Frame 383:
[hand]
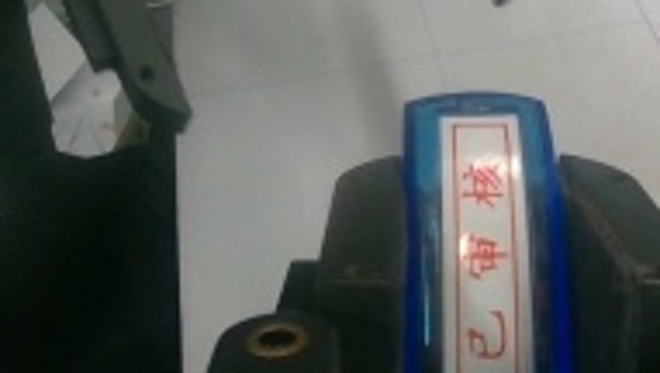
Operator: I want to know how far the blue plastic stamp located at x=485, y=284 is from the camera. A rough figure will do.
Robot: About 8 centimetres
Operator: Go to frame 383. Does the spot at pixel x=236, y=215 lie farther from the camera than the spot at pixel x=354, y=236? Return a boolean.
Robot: True
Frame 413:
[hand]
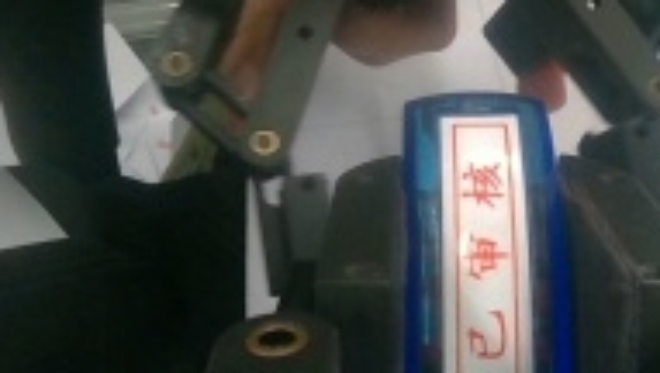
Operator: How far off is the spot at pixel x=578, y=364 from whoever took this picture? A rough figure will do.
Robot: About 8 centimetres
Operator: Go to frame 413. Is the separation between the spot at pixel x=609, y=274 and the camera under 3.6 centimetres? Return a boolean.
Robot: False
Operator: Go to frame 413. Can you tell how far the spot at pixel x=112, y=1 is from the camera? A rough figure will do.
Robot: About 141 centimetres
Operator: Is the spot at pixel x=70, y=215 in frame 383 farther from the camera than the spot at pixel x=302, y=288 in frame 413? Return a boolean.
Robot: True
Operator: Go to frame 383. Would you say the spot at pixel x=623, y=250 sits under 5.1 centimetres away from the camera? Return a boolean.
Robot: False
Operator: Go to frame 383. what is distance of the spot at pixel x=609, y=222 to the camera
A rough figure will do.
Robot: About 8 centimetres
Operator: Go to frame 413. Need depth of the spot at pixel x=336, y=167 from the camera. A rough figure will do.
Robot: About 30 centimetres
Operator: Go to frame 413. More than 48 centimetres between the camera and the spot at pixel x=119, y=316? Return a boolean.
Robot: False
